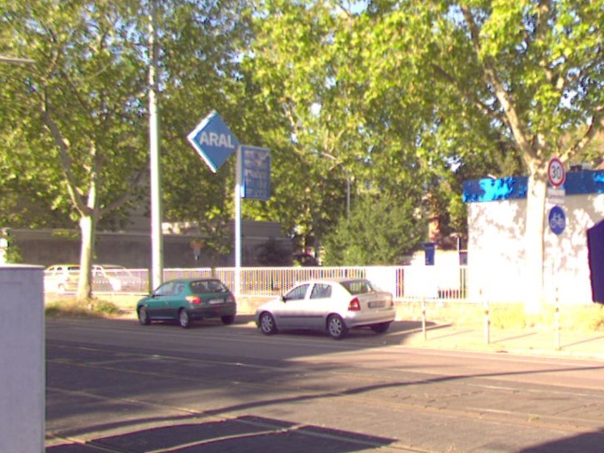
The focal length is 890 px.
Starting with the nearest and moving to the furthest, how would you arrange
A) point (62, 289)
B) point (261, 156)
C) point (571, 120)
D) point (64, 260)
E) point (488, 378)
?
point (488, 378)
point (571, 120)
point (261, 156)
point (62, 289)
point (64, 260)

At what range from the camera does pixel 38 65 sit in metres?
32.1

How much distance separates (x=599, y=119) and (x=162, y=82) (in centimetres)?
2256

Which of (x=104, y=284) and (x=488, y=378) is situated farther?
(x=104, y=284)

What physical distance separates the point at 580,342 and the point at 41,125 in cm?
2620

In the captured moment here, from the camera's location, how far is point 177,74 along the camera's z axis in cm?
3438

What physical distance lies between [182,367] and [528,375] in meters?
5.05

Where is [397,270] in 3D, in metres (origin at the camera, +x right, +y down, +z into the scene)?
(3.47, 1.53, 31.39)

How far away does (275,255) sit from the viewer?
5537 cm

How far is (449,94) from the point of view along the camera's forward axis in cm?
2339

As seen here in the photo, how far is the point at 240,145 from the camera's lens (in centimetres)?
3417

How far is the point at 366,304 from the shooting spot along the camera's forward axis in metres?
21.1

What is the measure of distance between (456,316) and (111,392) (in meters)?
14.5

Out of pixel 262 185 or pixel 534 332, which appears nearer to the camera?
pixel 534 332

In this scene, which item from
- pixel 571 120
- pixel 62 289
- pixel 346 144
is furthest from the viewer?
pixel 346 144

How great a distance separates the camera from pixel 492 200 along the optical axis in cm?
2785

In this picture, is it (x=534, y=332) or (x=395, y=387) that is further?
(x=534, y=332)

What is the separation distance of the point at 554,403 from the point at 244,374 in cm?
469

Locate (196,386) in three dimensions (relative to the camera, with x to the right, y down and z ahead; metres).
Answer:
(-1.24, 1.90, 10.97)

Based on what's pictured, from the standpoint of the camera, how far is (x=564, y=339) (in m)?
18.5

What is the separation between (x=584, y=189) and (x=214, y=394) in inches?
709

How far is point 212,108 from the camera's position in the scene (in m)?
35.9

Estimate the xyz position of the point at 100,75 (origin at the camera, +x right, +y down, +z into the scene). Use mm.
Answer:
(-6979, -5182, 32862)
